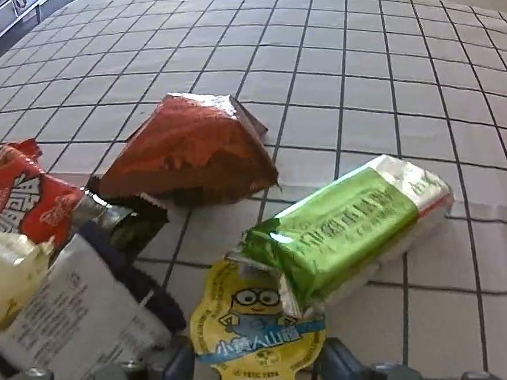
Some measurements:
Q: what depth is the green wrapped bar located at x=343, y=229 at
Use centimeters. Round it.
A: It's roughly 19 centimeters from the lens.
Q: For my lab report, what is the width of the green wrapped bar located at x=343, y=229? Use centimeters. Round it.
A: 5 centimeters wide.
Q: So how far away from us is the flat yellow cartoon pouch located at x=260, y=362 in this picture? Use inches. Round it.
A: The flat yellow cartoon pouch located at x=260, y=362 sits about 6 inches away.
